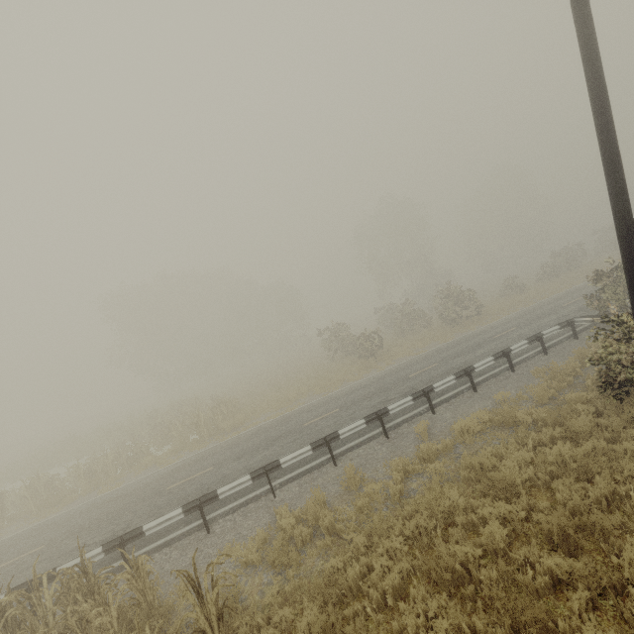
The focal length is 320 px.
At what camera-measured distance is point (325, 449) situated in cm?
1116

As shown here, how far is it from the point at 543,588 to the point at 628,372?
18.8 ft

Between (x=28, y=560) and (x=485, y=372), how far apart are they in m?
17.6

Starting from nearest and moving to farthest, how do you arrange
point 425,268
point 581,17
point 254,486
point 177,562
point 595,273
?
point 581,17 < point 177,562 < point 254,486 < point 595,273 < point 425,268

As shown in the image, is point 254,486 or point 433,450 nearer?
point 433,450

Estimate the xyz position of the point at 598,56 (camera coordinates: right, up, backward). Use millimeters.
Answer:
(4741, 4374, -5332)

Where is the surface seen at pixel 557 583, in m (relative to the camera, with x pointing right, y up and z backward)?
(3.57, -3.97, -4.71)

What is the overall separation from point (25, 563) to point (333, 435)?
10.8 meters

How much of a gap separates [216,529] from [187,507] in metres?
1.01

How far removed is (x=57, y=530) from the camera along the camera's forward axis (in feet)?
39.3

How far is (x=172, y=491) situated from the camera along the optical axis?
1184 centimetres

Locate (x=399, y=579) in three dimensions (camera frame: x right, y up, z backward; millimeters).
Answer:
(1397, -4427, -5355)

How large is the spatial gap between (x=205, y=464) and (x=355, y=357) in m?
16.2

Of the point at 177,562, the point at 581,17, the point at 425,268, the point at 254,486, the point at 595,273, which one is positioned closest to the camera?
the point at 581,17

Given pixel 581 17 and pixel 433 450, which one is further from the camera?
pixel 433 450

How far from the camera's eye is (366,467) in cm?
945

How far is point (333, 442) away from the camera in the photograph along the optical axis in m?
10.4

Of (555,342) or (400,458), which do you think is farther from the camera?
(555,342)

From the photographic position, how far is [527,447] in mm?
8031

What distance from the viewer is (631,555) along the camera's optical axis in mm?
4215

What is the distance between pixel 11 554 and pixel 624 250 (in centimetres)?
1992

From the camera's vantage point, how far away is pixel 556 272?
31828mm
